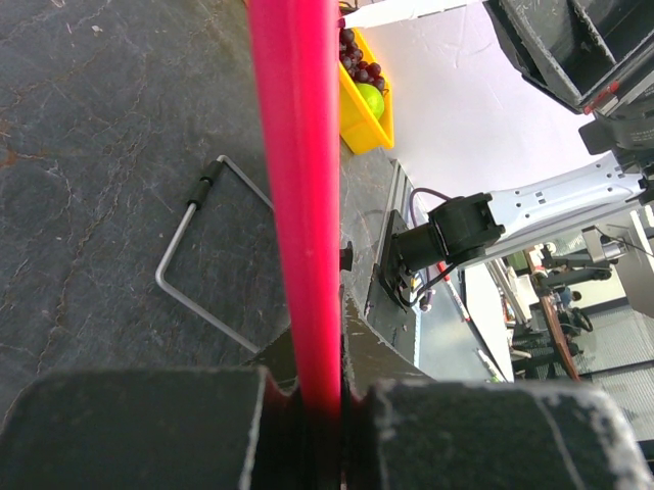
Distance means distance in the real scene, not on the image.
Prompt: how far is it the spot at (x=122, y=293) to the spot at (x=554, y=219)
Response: I get 52.4 centimetres.

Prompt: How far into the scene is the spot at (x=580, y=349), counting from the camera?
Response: About 390.7 centimetres from the camera.

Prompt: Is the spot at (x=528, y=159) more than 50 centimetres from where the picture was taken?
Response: yes

